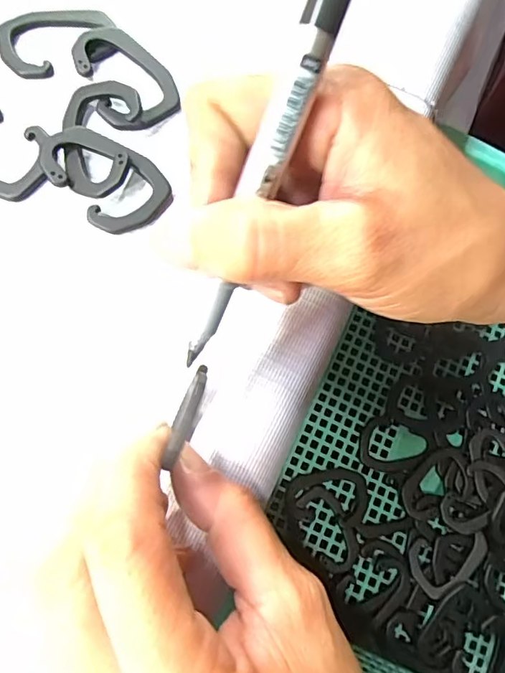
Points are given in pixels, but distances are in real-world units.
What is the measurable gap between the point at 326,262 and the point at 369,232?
0.040 ft

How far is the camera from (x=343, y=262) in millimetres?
120

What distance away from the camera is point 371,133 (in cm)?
12.5

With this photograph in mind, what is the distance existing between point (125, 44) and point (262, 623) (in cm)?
23.0

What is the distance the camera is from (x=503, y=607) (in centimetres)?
30.9

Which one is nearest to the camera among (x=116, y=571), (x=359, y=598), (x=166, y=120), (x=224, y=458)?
(x=116, y=571)

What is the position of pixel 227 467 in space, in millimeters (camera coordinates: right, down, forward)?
(-9, 46, 174)

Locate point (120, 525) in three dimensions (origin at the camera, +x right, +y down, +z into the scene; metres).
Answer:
(-0.029, 0.042, 0.110)

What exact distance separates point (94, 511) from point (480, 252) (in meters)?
0.12

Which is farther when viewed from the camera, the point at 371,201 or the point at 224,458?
the point at 224,458

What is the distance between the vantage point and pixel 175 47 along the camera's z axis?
150.8 cm

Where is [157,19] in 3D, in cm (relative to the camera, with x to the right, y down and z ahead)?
(-26.8, -89.3, 140.6)

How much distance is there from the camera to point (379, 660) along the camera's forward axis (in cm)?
29.5

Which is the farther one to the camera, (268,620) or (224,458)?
(224,458)

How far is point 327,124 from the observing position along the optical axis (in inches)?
5.03

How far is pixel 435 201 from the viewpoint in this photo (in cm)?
12.5

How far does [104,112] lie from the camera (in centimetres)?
21.3

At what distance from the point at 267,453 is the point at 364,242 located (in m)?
0.09

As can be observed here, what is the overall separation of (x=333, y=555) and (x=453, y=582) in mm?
75

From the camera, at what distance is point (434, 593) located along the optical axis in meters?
0.31

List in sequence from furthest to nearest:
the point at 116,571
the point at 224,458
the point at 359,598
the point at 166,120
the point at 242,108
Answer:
the point at 359,598 > the point at 166,120 > the point at 224,458 > the point at 242,108 > the point at 116,571

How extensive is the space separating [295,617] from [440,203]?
111 millimetres

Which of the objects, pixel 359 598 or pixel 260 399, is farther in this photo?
pixel 359 598
